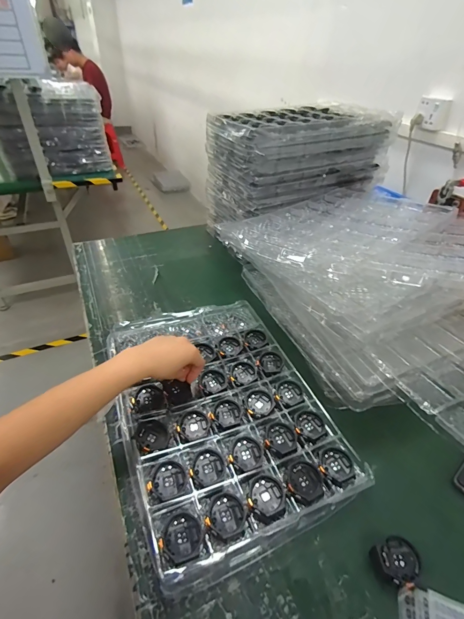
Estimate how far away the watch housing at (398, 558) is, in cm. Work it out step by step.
Edges: (370, 560), (420, 560)
True span ≈ 6.1 cm
Apparent span = 420 - 370 = 50 px
Focal length ≈ 320 px
Distance from the camera = focal length * true span / apparent span = 320 * 6.1 / 50 = 39.0 cm
